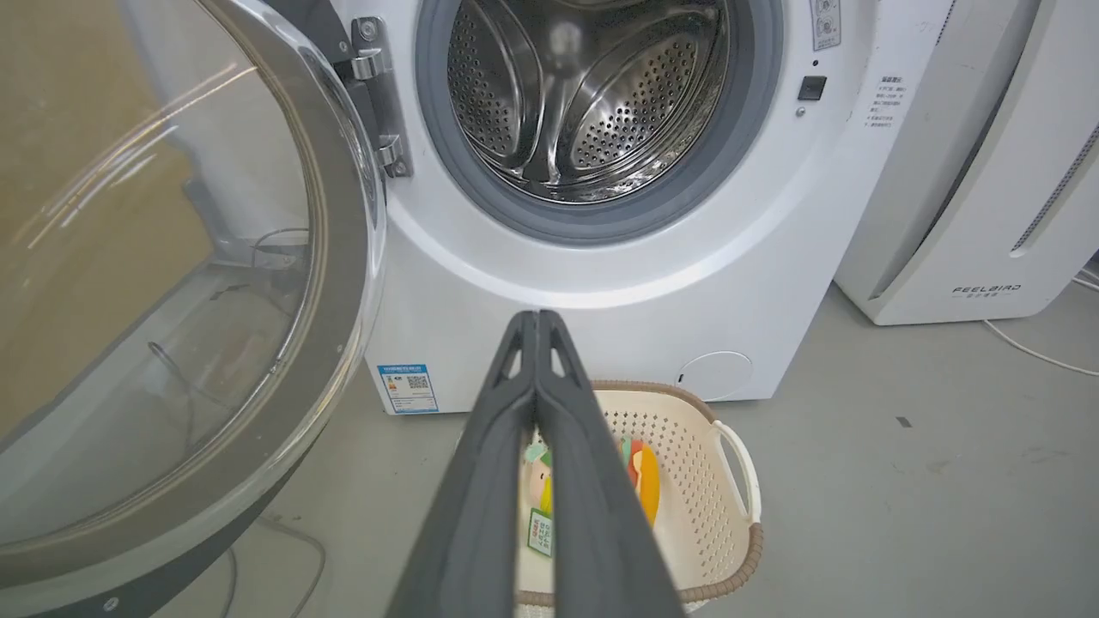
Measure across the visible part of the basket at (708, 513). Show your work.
True span ≈ 23.0 cm
Endpoints: (655, 384), (739, 587)
Span in pixels = √((739 - 655)² + (587 - 384)²) = 220 px
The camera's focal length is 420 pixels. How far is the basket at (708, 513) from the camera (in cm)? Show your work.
Depth = focal length · true span / span in pixels = 420 · 23.0 / 220 = 43.9 cm
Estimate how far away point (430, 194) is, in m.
0.456
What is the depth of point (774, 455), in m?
0.615
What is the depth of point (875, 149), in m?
0.412
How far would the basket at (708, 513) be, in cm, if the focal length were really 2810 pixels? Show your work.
Depth = focal length · true span / span in pixels = 2810 · 23.0 / 220 = 293.8 cm
